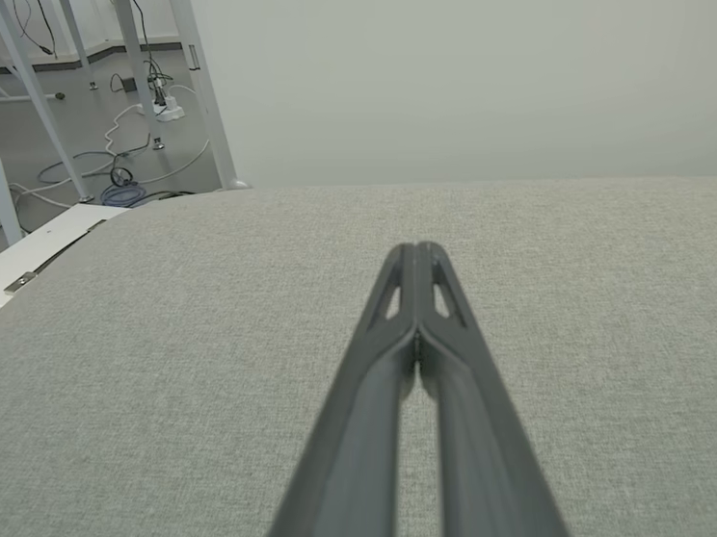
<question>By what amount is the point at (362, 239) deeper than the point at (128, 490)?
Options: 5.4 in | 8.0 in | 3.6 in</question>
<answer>5.4 in</answer>
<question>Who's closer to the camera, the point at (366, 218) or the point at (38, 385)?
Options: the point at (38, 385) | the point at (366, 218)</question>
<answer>the point at (38, 385)</answer>
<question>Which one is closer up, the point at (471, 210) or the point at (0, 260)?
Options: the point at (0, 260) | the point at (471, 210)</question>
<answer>the point at (471, 210)</answer>
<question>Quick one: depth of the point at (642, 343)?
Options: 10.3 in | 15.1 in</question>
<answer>10.3 in</answer>
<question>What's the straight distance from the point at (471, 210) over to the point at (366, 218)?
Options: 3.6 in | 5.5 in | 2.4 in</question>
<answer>3.6 in</answer>
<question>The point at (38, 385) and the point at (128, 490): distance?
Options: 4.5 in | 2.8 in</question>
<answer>4.5 in</answer>
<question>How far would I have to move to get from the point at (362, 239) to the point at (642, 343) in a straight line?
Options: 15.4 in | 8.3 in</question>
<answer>8.3 in</answer>
